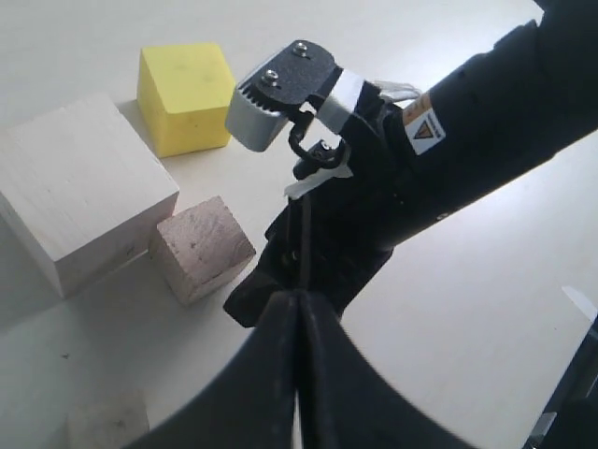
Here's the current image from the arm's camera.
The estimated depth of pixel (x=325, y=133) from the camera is 45 cm.
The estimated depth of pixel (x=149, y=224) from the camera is 29 cm.
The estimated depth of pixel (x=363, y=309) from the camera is 38 cm.
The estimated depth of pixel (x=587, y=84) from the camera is 17 cm.
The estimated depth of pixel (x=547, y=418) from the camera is 39 cm.
